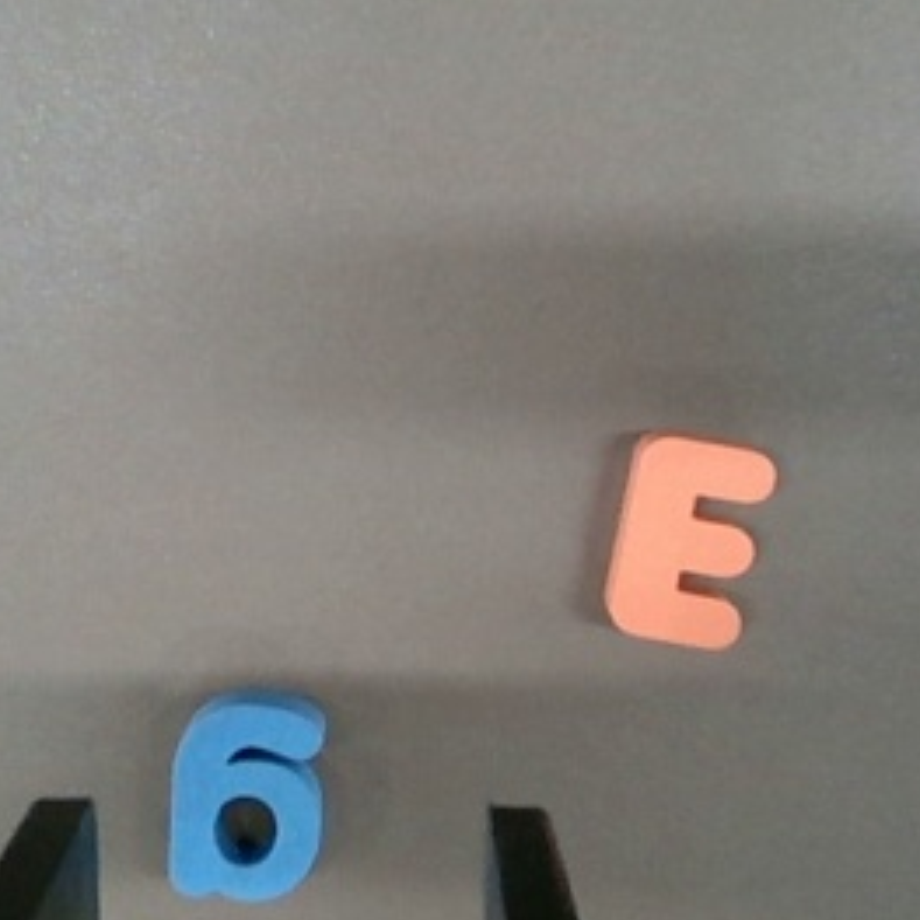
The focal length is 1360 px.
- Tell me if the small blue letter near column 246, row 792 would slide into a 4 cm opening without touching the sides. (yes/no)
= yes
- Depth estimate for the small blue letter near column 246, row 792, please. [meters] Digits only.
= 0.213
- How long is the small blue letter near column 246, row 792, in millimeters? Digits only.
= 34
